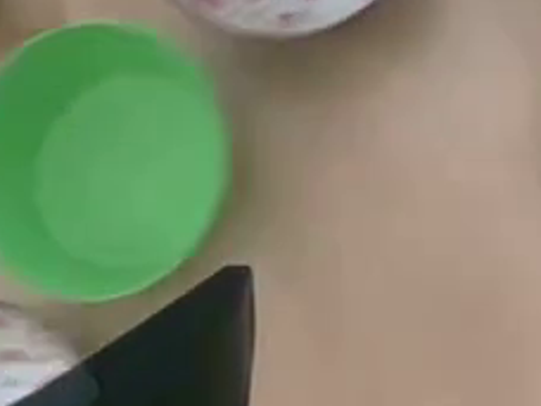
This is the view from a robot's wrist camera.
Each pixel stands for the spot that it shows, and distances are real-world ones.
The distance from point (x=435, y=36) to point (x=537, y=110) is 2 inches.
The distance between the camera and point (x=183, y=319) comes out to 3 inches.
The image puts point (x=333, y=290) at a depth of 14 inches.
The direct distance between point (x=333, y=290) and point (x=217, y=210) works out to 3 inches.
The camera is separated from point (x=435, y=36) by 14 inches.
